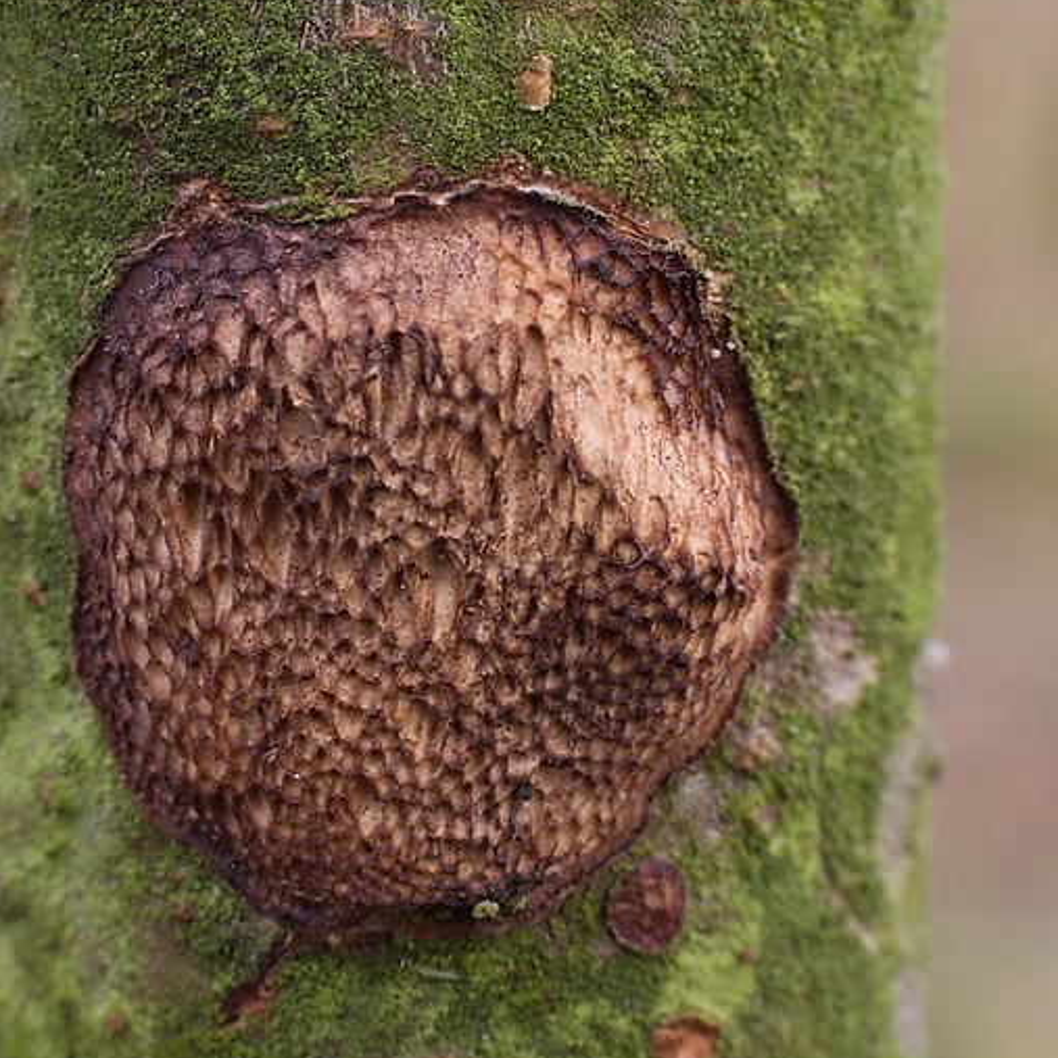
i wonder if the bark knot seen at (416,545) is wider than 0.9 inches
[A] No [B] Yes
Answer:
B
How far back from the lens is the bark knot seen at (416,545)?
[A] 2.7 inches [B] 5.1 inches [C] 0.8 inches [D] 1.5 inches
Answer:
B
